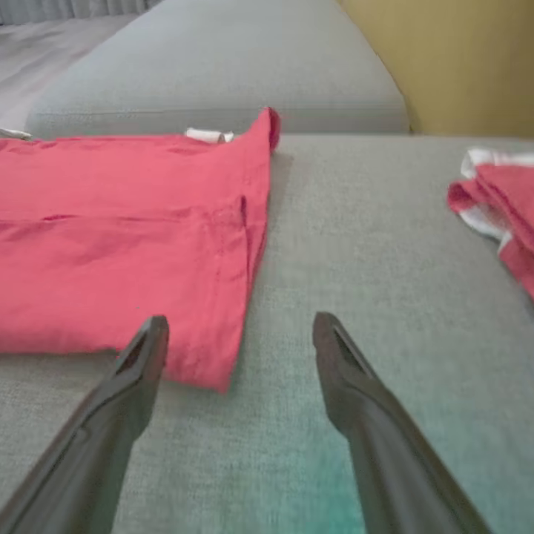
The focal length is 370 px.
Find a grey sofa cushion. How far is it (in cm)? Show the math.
Location: (213, 58)
Edge pixels: (67, 70), (381, 64)
Apparent span = sqrt((381 - 67)^2 + (70 - 64)^2) = 314 px
Physical span: about 48.7 cm
Distance = focal length * physical span / apparent span = 370 * 48.7 / 314 = 57.4 cm
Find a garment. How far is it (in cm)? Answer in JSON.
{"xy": [8, 245], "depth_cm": 18.8}
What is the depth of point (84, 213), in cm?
21.0
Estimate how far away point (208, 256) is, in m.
0.173
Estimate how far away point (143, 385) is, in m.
0.083
